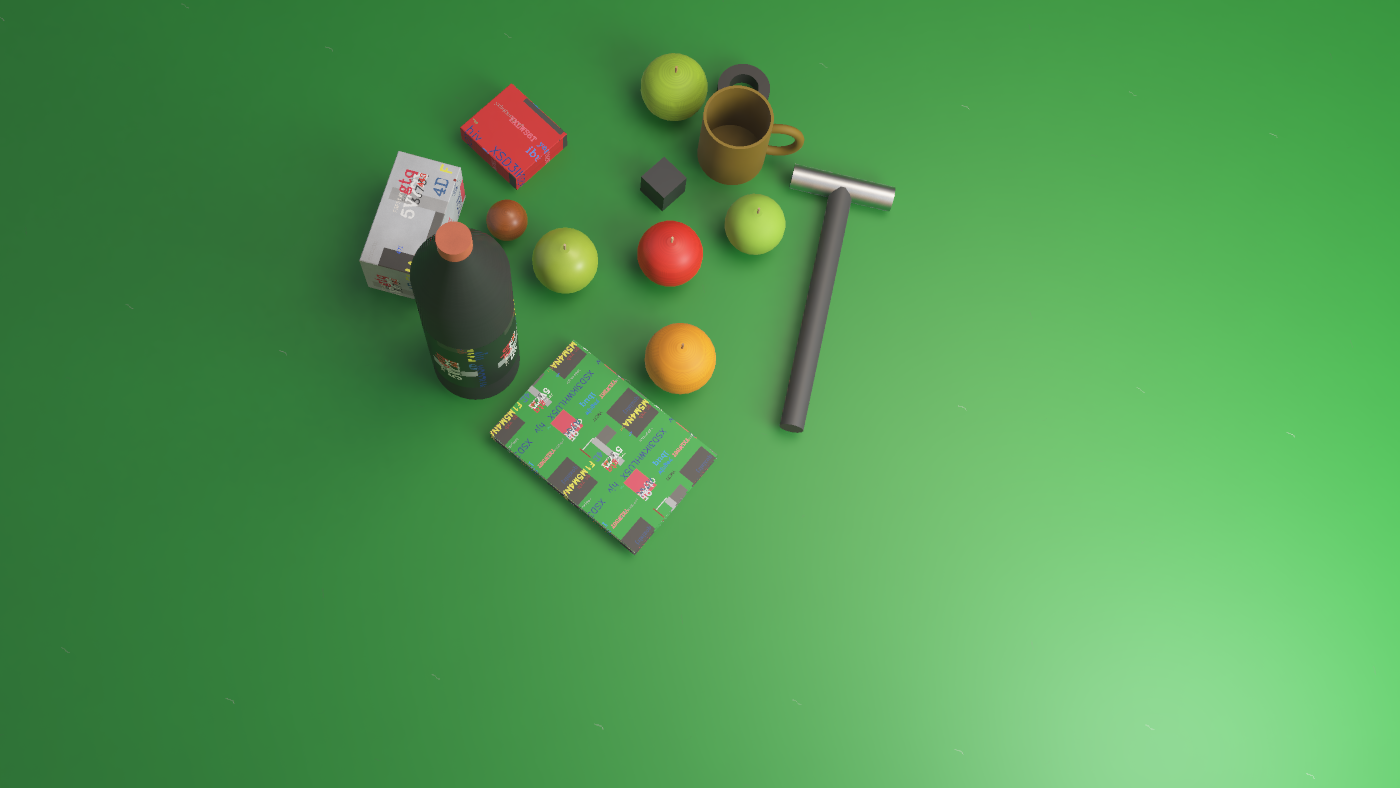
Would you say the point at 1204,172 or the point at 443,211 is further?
the point at 1204,172

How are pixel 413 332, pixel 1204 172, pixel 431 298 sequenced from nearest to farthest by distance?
1. pixel 431 298
2. pixel 413 332
3. pixel 1204 172

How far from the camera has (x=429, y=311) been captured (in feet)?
4.455

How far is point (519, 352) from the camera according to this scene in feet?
5.232

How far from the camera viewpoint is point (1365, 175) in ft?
5.681

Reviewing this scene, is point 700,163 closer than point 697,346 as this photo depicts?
No

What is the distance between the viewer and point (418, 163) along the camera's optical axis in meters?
1.572

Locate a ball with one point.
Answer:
[506, 220]

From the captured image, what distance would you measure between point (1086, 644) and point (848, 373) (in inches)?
14.23

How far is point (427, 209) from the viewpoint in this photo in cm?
155.7

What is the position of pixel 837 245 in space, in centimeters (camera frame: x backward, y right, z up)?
(-163.3, 14.4, 15.6)

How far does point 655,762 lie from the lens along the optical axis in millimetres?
1482

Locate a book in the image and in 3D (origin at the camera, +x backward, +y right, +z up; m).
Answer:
[603,446], at (-1.556, -0.097, -0.052)

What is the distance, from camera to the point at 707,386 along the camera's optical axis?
62.98 inches

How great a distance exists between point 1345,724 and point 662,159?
894 millimetres

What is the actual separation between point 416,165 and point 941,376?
0.581 m

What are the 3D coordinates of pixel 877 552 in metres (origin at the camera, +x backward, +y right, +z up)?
(-1.560, 0.178, -0.159)

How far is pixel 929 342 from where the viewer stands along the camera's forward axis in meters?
1.633

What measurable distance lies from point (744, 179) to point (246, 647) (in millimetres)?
696
